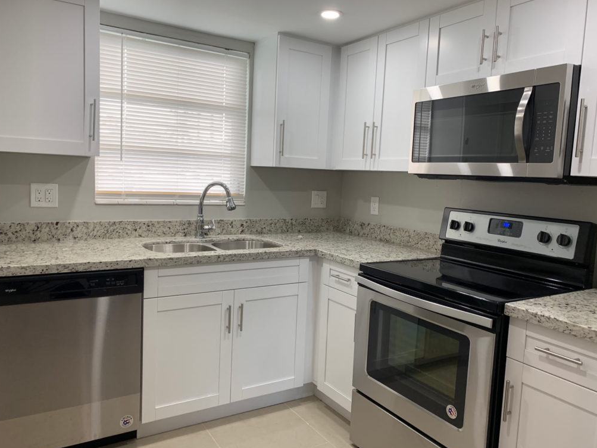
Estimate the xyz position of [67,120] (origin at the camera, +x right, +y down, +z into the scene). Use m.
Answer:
(-1.06, -0.48, 2.09)

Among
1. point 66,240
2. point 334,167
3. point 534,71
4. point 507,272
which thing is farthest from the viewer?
point 334,167

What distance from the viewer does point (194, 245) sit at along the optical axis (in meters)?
2.69

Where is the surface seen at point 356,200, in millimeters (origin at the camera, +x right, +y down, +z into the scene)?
(406, -165, 3213)

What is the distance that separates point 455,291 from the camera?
5.55ft

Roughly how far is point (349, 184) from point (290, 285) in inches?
41.8

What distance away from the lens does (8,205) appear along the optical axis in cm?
229

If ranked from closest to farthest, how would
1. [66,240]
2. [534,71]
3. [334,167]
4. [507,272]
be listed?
1. [534,71]
2. [507,272]
3. [66,240]
4. [334,167]

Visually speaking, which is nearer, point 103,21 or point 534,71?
point 534,71

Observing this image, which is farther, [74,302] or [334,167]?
[334,167]

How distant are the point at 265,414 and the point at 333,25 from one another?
7.12ft

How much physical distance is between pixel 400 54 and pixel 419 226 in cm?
97

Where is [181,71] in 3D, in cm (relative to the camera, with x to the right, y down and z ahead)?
(-70, -92, 274)

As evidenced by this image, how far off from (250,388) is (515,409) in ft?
4.52

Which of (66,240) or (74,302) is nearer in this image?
(74,302)

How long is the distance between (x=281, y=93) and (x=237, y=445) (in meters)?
1.93

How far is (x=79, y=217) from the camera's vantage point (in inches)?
97.4

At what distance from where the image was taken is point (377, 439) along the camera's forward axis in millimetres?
2055

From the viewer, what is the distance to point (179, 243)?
264 centimetres

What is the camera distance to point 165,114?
2720 millimetres

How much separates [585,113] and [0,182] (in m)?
2.60

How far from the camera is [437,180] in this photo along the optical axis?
259cm

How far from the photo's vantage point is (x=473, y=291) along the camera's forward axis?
170 centimetres
